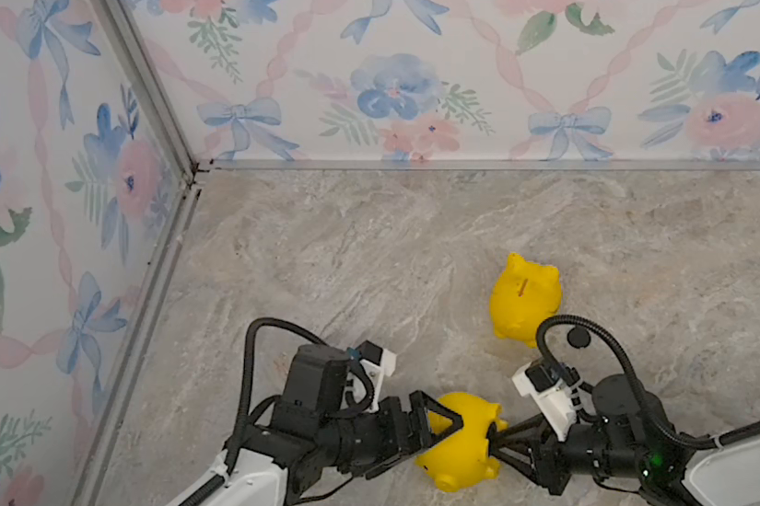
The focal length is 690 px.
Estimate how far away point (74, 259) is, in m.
0.925
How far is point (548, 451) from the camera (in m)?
0.765
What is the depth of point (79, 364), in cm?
95.3
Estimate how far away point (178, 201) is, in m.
1.247
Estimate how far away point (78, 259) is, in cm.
92.8
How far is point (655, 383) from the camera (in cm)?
97.1
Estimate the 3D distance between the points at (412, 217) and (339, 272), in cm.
15.7
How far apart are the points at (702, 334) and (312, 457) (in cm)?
61.7
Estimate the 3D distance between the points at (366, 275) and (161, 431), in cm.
35.8
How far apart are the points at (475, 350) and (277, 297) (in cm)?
32.0
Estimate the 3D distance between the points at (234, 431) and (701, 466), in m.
0.437
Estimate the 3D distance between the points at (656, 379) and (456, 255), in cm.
36.2
